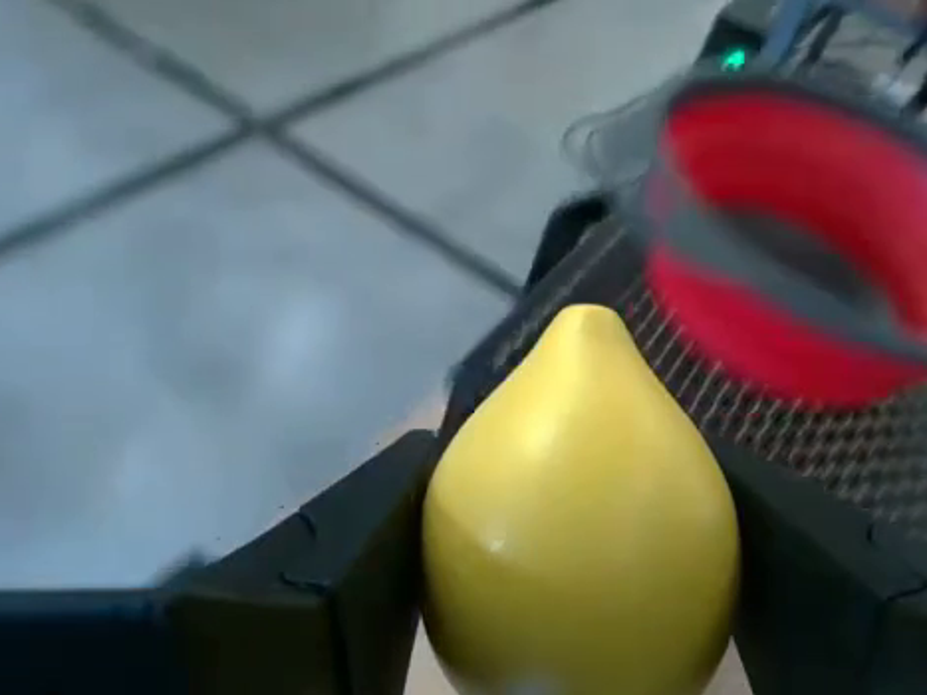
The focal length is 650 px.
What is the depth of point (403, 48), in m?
2.374
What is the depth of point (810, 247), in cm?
36.3
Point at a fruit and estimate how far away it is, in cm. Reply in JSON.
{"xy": [582, 539], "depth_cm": 7.1}
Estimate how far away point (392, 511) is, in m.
0.078
